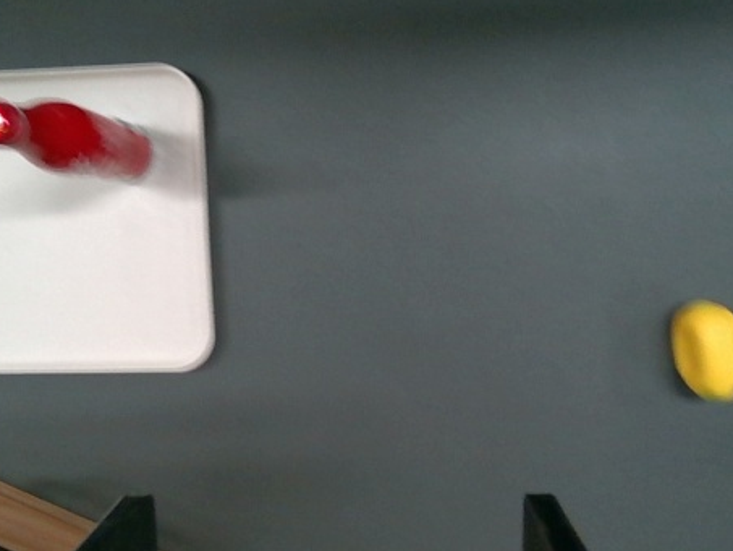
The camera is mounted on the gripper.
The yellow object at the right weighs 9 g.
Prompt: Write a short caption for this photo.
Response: Tabletop seen from a robot gripper

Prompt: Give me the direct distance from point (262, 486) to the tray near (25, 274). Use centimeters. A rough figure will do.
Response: 29

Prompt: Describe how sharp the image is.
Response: Somewhat blurry

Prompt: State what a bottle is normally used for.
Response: A bottle is normally used for holding and pouring liquids.

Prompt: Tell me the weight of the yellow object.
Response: The yellow object weighs 9 g.

